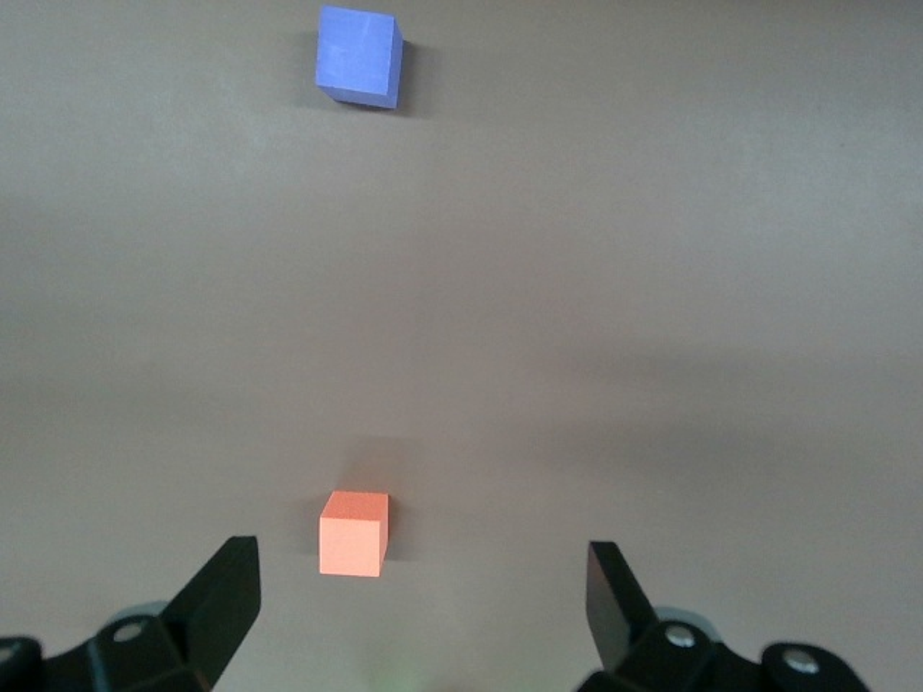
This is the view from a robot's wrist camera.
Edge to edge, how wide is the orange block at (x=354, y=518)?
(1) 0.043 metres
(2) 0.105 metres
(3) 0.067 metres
(3) 0.067 metres
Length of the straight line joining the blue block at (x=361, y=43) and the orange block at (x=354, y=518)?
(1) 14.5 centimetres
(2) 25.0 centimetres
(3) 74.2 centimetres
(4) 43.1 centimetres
(4) 43.1 centimetres
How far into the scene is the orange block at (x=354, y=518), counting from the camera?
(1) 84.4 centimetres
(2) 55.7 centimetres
(2) 55.7 centimetres
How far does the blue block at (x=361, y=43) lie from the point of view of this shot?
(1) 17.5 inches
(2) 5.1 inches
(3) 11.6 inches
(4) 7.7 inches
(1) 17.5 inches
